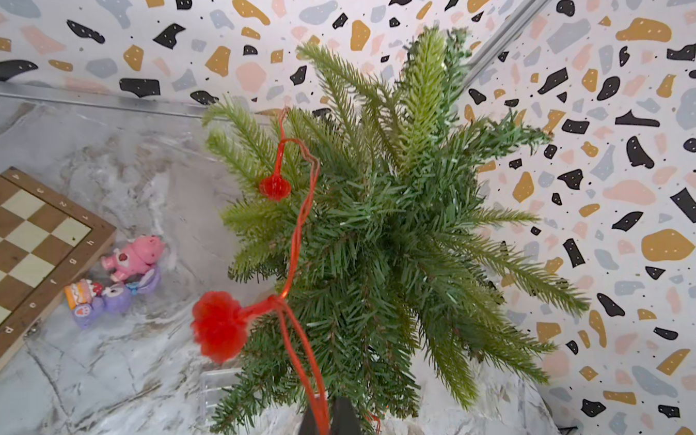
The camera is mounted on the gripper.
**Along the viewing direction, how far away is the surface at 454,406? (in m)**
0.580 m

**how much further back is the surface at 32,99 compared to the surface at 238,413
(in m)**
0.206 m

**How far is the surface at 147,305 from where the picture was taken? (in m)**
0.398 m

**What's the distance to the surface at 71,142 from the camera position? (in m)**
0.439 m

